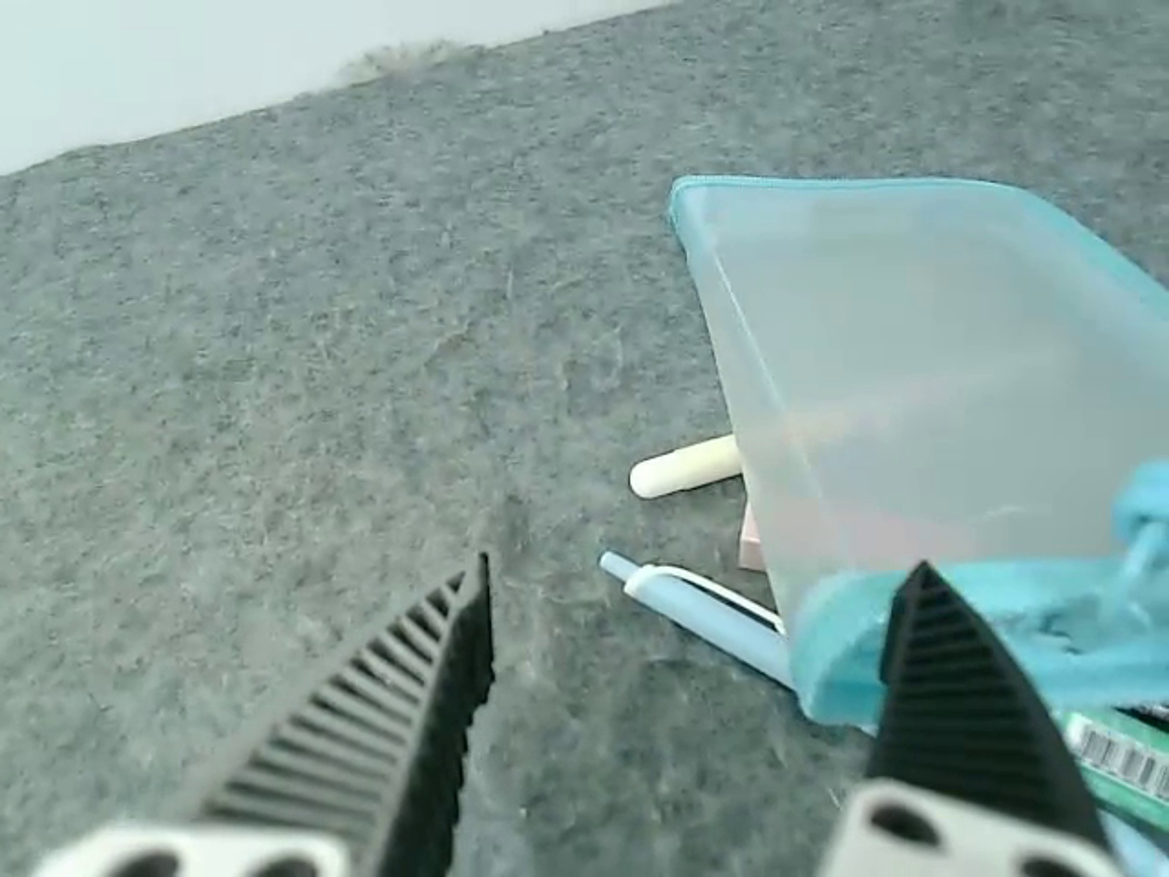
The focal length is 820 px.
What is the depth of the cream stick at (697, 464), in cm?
22.9
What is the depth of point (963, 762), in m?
0.08
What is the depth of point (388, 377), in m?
0.27
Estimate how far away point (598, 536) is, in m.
0.23
